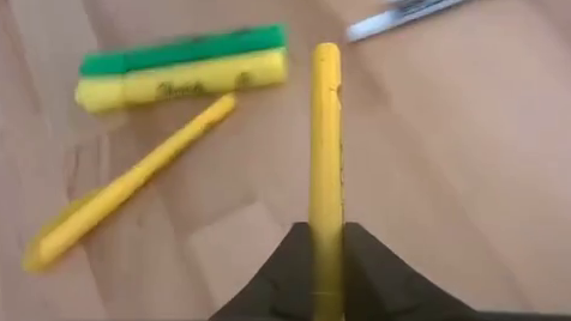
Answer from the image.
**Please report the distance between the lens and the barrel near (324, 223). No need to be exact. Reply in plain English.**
The barrel near (324, 223) is at a depth of 10cm.

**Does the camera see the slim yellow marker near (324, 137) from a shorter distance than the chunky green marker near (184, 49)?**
Yes.

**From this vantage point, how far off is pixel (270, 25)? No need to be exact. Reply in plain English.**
Looking through the camera, pixel (270, 25) is about 23cm away.

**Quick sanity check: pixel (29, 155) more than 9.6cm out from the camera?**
Yes.

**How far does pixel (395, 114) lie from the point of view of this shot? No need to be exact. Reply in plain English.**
In camera coordinates, pixel (395, 114) has a depth of 22cm.

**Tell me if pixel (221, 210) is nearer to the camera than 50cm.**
Yes.

